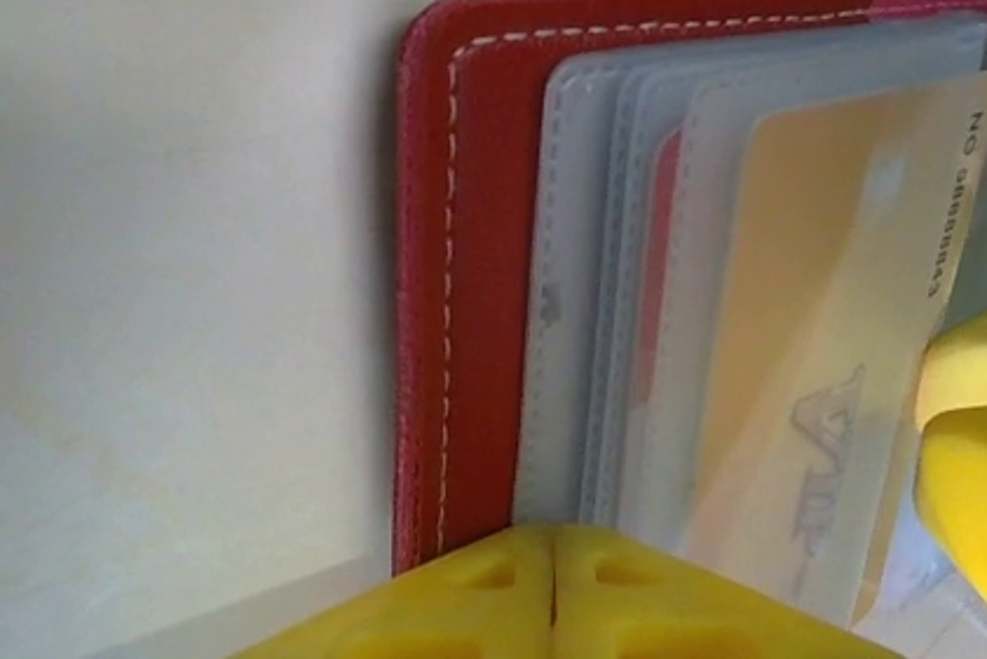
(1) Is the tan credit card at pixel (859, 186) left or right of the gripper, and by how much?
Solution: right by 1.3 inches
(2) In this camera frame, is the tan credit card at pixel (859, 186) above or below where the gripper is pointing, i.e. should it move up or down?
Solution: up
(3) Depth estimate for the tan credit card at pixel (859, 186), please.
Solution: 4.0 inches
